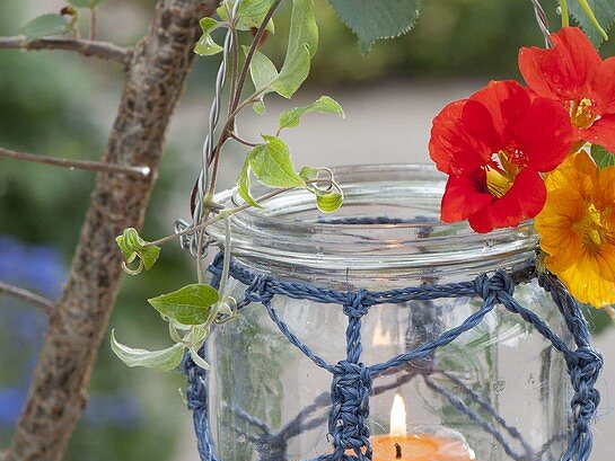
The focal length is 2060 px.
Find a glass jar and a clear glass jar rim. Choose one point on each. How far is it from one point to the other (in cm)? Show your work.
Glass jar: pixel (407, 408), depth ≈ 61.0 cm
Clear glass jar rim: pixel (362, 237), depth ≈ 63.2 cm
Gap across the image ≈ 5.3 cm
Depth gap = 63.2 - 61.0 = 2.2 cm
Straight-line distance = √(gap across the image² + depth gap²) = √(5.3² + 2.2²) = 5.7 cm
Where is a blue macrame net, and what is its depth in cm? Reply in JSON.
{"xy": [349, 443], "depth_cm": 57.1}
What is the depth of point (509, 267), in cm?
59.1
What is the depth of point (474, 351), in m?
0.61
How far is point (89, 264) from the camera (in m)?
0.72
